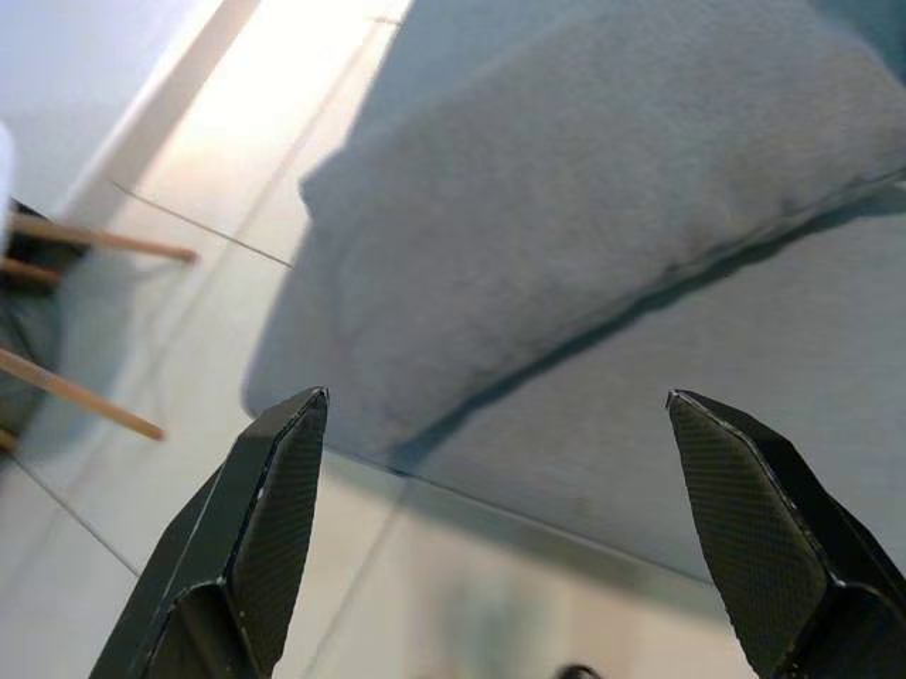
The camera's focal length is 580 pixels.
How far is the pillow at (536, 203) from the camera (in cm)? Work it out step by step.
Real span ≈ 35.2 cm
Edge pixels: (334, 312), (851, 36)
Apparent span = sqrt((851 - 334)^2 + (312 - 36)^2) = 586 px
Depth = focal length * real span / apparent span = 580 * 35.2 / 586 = 34.8 cm
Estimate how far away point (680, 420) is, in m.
0.111
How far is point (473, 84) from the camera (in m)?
0.402
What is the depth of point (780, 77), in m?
0.326
